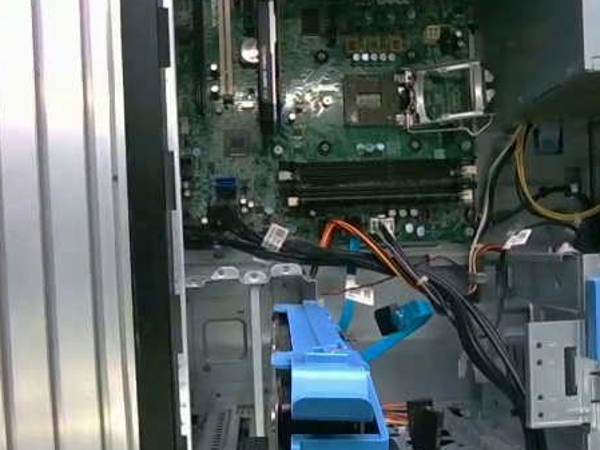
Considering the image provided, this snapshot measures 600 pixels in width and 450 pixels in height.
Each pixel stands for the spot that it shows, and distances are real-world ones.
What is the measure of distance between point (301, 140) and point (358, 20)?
0.365ft

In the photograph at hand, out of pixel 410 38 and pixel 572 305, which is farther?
pixel 410 38

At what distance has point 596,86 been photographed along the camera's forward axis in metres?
0.342

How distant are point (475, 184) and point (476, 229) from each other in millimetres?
38

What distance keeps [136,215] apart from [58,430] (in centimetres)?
26.9

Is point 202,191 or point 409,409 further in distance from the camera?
point 202,191

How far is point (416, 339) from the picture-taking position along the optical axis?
45.9 cm

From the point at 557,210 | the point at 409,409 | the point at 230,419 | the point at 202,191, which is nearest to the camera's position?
the point at 409,409

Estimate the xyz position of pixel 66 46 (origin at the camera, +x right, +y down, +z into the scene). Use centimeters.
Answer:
(-19.8, -15.1, 44.9)

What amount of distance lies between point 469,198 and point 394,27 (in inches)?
6.10

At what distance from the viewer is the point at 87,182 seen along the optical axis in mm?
445

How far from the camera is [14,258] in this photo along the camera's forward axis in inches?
17.19

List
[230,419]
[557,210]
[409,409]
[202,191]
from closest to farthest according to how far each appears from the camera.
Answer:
[409,409]
[230,419]
[202,191]
[557,210]

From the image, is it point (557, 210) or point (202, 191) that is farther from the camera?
point (557, 210)

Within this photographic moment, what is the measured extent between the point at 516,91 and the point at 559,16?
0.209 ft

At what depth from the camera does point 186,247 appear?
0.429m

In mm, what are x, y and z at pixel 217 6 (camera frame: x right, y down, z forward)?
(-67, -176, 435)

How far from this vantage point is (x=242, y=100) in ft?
1.439

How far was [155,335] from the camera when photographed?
27.2 cm

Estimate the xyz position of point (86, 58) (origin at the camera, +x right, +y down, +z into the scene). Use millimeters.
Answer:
(-181, -141, 450)

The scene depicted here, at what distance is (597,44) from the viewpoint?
1.033 feet

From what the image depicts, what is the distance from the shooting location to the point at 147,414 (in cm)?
26.9

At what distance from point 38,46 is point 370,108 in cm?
28.5
